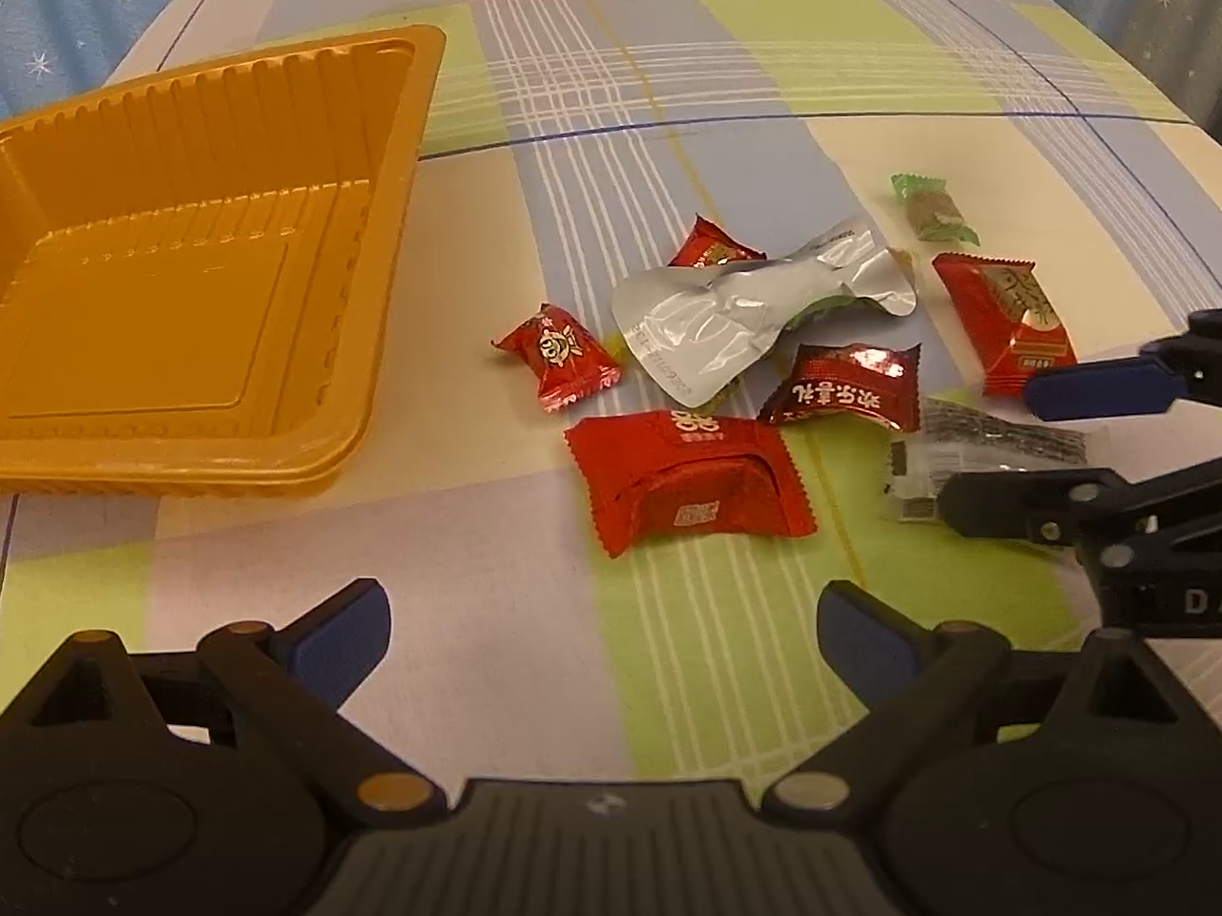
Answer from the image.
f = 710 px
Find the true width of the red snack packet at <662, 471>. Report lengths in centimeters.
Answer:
3 cm
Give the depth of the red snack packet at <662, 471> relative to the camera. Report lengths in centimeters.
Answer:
19 cm
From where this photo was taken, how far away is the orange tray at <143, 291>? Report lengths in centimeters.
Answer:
26 cm
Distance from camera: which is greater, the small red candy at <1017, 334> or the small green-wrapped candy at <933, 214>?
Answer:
the small green-wrapped candy
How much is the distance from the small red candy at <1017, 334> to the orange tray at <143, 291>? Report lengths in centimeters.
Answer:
35 cm
